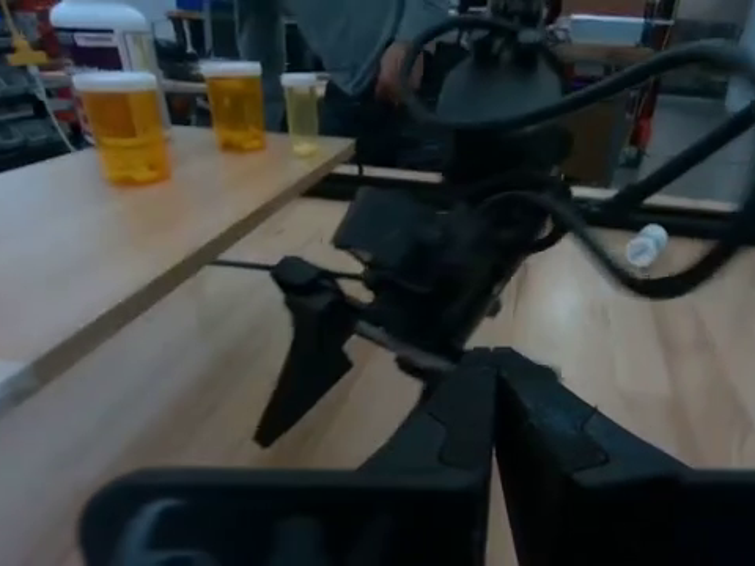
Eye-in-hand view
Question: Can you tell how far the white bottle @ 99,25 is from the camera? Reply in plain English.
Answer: Somewhere near 37.1 cm.

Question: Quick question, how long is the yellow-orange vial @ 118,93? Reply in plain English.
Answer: That's around 6.9 cm.

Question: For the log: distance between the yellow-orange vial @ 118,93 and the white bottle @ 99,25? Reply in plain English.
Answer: Somewhere around 11.3 cm.

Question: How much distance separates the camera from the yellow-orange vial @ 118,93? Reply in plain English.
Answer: Its depth is about 30.7 cm.

